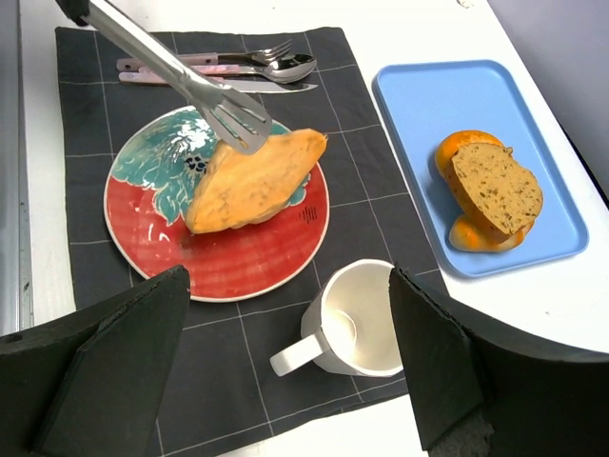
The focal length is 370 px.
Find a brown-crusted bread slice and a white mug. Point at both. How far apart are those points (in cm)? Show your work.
Brown-crusted bread slice: pixel (498, 192), depth ≈ 40.2 cm
White mug: pixel (347, 333), depth ≈ 35.8 cm
Offset across the image ≈ 21.9 cm
Depth offset = 40.2 − 35.8 = 4.4 cm
Total distance = √(offset across the image² + depth offset²) = √(21.9² + 4.4²) = 22.3 cm
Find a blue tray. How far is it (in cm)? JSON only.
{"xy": [428, 100], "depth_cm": 51.3}
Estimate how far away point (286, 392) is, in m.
0.333
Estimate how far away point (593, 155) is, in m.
0.555
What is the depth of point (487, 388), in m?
0.077
